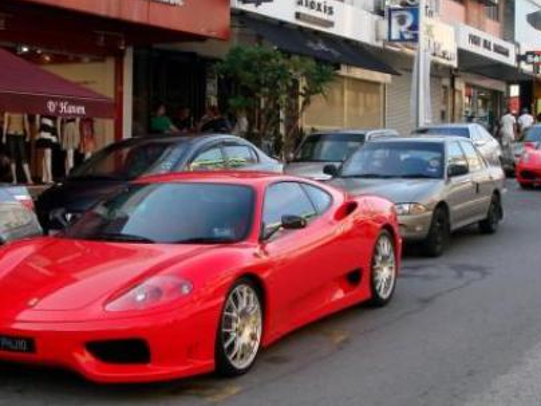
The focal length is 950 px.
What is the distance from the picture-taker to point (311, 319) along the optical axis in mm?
7035

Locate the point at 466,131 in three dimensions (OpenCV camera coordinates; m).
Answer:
(4.15, -1.50, 20.00)

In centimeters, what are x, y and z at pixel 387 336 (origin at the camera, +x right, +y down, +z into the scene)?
(89, 101, 720)

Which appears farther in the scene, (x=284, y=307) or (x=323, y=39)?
(x=323, y=39)

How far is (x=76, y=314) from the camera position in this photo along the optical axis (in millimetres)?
5452

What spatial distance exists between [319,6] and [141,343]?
64.3 feet

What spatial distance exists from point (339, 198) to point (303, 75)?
12836 millimetres

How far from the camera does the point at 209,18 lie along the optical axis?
64.5 ft

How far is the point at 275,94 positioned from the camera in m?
19.9

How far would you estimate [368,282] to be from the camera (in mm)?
7976

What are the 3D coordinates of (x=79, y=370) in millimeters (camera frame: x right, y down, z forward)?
(-1071, 939, 5357)

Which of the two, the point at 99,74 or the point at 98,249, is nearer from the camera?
the point at 98,249

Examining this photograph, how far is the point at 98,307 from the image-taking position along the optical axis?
5485mm

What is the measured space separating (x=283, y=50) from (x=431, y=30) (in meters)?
10.6

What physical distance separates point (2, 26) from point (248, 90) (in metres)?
6.01

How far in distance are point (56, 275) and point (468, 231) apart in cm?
889

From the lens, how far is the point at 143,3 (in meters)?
17.8

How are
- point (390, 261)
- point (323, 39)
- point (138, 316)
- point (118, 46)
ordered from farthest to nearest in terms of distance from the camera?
point (323, 39), point (118, 46), point (390, 261), point (138, 316)

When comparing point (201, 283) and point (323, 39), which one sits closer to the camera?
point (201, 283)

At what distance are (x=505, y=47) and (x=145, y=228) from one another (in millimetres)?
36336

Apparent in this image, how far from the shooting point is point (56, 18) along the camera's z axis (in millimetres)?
17522

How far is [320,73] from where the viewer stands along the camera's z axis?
20.4 meters

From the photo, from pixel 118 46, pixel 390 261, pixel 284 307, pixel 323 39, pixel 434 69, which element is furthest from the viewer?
pixel 434 69
